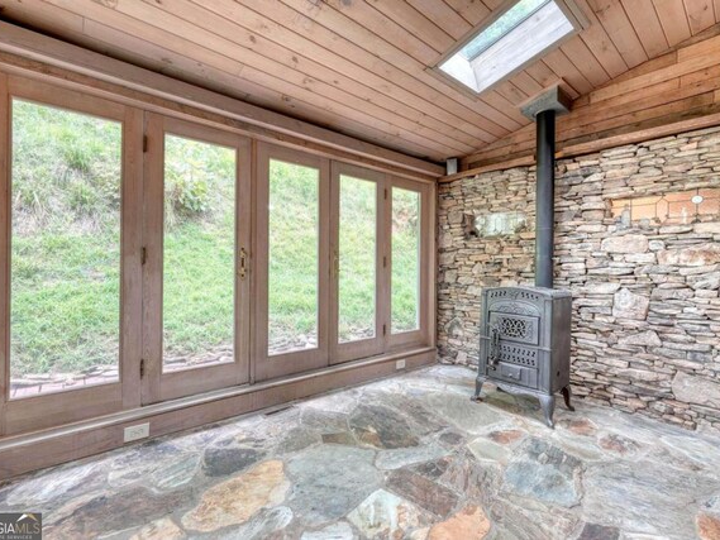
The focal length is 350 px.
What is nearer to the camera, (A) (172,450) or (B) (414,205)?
(A) (172,450)

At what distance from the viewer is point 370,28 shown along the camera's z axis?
2.19m

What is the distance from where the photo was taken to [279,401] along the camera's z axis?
9.72 ft

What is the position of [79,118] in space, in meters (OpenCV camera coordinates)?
(-1.78, -0.96, 2.21)

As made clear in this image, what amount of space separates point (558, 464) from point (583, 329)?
4.91ft

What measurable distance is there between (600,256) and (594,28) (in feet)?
5.83

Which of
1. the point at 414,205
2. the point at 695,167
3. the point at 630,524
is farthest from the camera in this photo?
the point at 414,205

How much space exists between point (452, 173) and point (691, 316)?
261 cm

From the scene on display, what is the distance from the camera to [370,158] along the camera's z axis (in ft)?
12.0

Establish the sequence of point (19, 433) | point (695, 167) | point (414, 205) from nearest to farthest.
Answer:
point (19, 433) < point (695, 167) < point (414, 205)

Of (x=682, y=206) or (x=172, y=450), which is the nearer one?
(x=172, y=450)

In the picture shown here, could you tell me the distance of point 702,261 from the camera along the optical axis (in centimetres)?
256

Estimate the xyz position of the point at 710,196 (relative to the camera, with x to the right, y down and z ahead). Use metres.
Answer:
(2.62, -0.55, 2.53)

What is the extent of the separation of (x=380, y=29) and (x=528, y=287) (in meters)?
2.21

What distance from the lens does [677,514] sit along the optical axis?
167 centimetres

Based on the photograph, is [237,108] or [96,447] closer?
[96,447]

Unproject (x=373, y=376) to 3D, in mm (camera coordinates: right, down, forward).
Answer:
(149, 1130, 3660)

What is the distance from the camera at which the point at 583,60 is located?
2721mm

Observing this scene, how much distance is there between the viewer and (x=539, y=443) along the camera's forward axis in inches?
92.7

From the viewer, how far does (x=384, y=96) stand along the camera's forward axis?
113 inches

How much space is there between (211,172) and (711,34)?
397 cm

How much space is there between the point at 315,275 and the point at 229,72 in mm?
1750

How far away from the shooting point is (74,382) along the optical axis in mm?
2198
